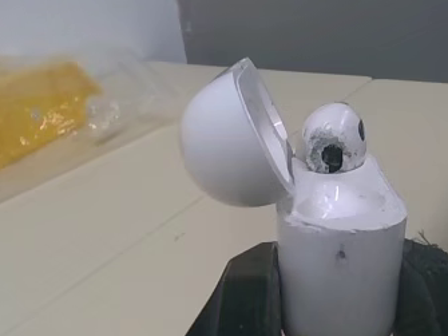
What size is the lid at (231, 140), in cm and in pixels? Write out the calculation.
Actual size: about 2.0 cm
Opposite edges: (207, 86), (261, 204)
Size in the image = sqrt((261 - 207)^2 + (204 - 86)^2) = 130 px
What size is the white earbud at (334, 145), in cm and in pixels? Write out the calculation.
Actual size: about 1.1 cm
Opposite edges: (334, 103), (334, 172)
Size in the image = 172 - 103 = 69 px
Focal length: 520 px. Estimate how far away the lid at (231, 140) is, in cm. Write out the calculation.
Depth = focal length * actual size / size in the image = 520 * 2.0 / 130 = 8.0 cm
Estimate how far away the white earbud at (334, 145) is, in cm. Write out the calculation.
Depth = focal length * actual size / size in the image = 520 * 1.1 / 69 = 8.3 cm
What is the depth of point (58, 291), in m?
0.317
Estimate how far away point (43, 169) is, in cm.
48.3
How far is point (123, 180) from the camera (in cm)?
45.1
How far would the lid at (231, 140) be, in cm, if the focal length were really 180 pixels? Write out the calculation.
Depth = focal length * actual size / size in the image = 180 * 2.0 / 130 = 2.8 cm
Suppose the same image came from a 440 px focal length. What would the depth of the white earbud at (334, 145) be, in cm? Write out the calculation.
Depth = focal length * actual size / size in the image = 440 * 1.1 / 69 = 7.0 cm
